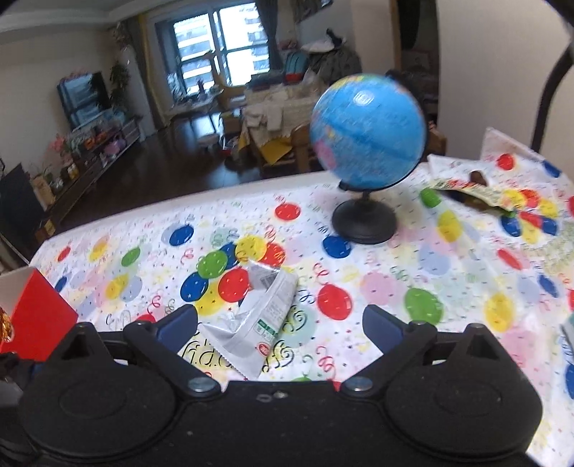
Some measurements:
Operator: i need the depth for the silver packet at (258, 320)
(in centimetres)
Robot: 24 centimetres, roughly.
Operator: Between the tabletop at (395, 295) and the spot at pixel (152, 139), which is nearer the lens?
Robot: The nearer one is the tabletop at (395, 295).
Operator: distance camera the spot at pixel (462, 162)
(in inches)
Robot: The depth is 18 inches.
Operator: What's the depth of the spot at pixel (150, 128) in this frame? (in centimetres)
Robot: About 392 centimetres from the camera.
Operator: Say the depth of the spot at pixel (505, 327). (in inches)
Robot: 8 inches or so.
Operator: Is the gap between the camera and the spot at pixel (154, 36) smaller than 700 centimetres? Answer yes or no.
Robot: Yes
